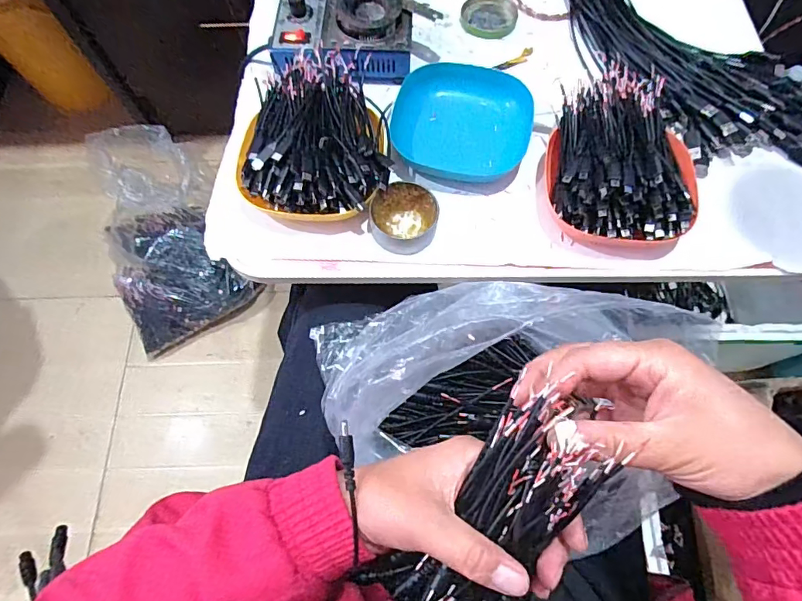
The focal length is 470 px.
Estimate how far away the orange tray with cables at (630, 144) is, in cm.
43.8
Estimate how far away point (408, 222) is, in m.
0.434
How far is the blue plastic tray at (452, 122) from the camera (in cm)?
49.1
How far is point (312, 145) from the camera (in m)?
0.425
